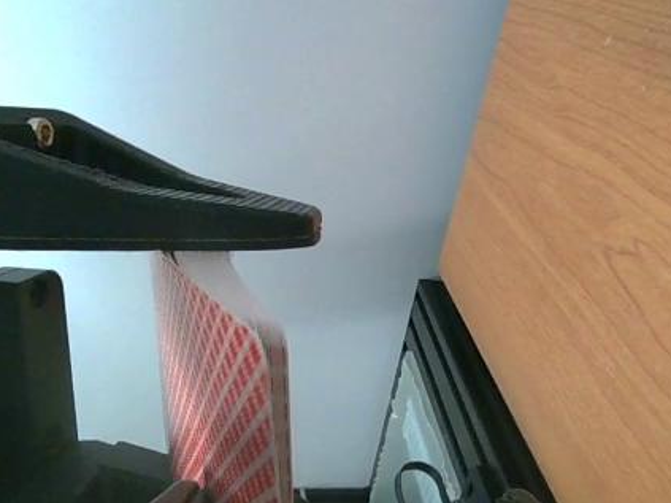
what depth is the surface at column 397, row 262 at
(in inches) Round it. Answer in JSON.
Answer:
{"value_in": 22}
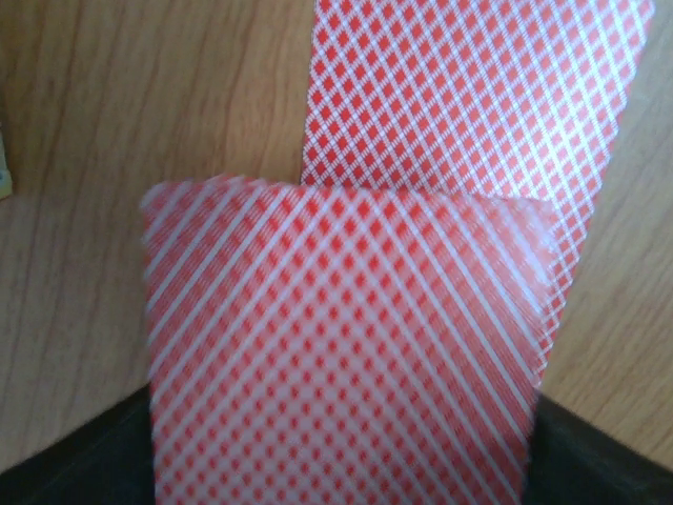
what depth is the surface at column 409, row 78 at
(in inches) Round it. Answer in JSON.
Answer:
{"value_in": 3}
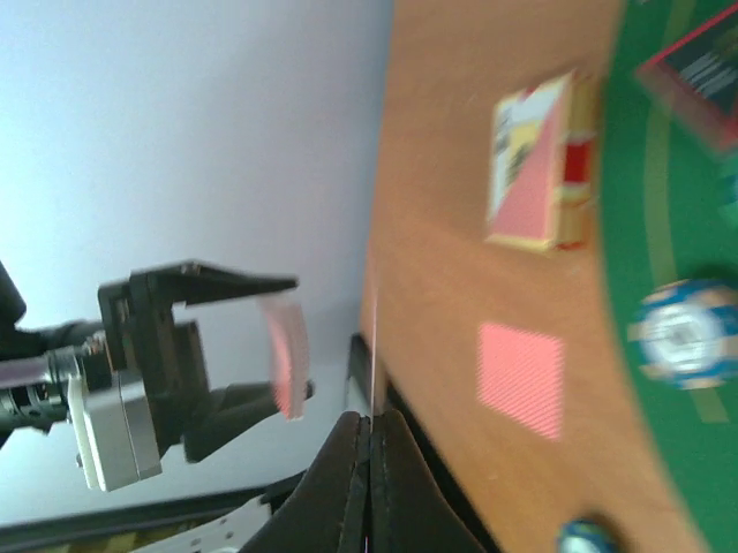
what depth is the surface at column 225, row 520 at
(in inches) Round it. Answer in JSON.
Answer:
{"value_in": 16}
